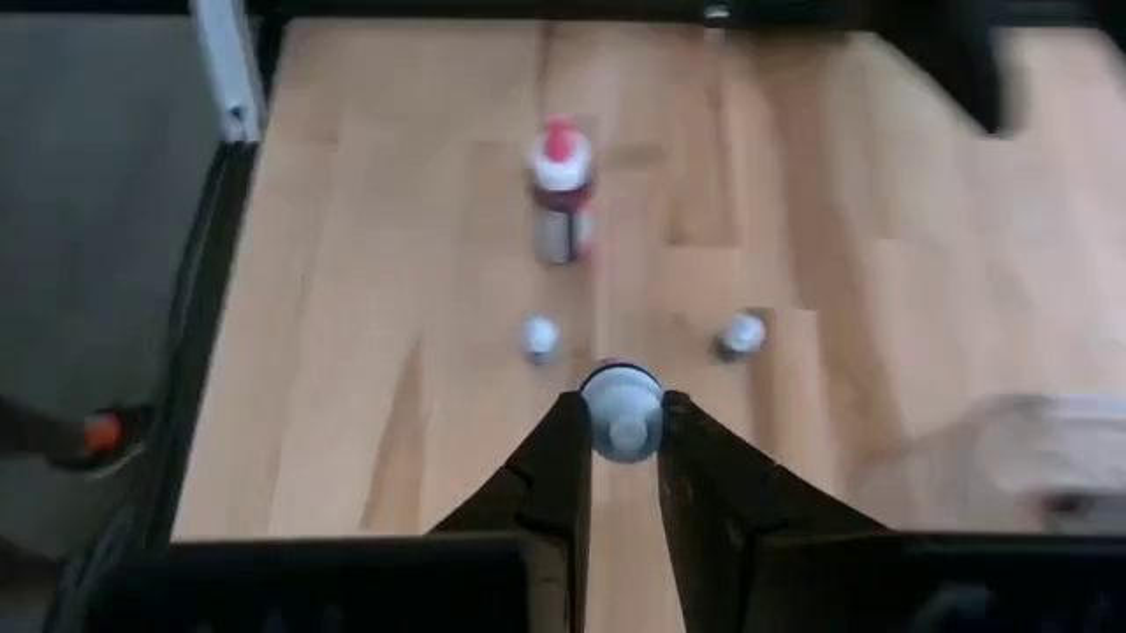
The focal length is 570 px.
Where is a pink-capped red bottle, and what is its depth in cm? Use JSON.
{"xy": [560, 160], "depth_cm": 26.1}
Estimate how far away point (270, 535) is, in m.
0.300
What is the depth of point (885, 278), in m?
0.346
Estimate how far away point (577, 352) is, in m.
0.332
